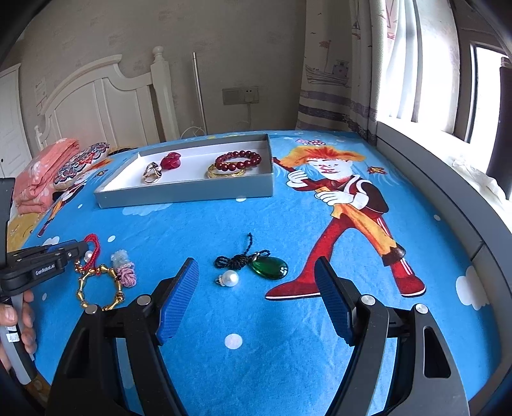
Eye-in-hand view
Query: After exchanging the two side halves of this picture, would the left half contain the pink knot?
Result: no
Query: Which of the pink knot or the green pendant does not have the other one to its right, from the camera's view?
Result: the green pendant
